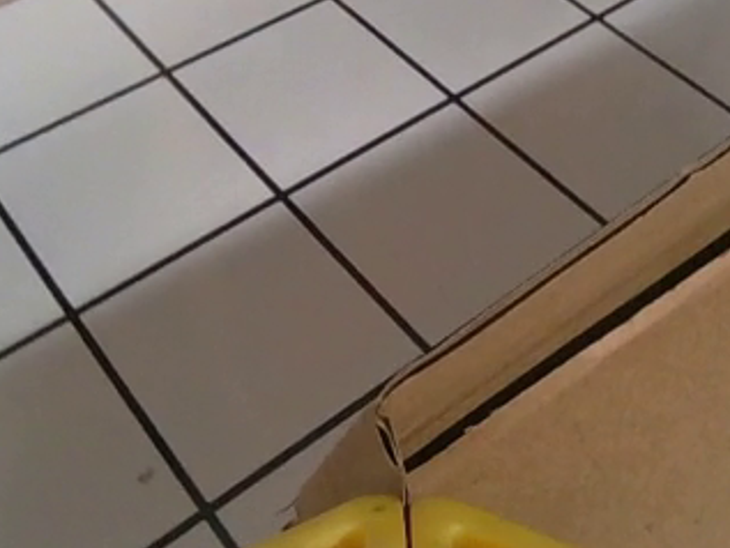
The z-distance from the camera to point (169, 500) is 31.7 centimetres.
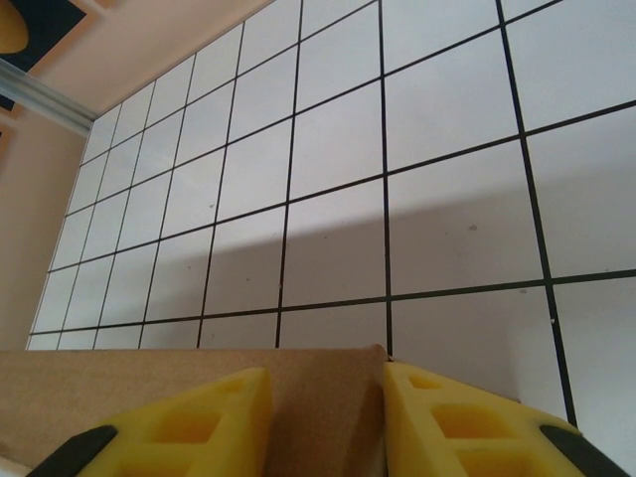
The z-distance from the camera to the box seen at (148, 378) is 14.2 centimetres.
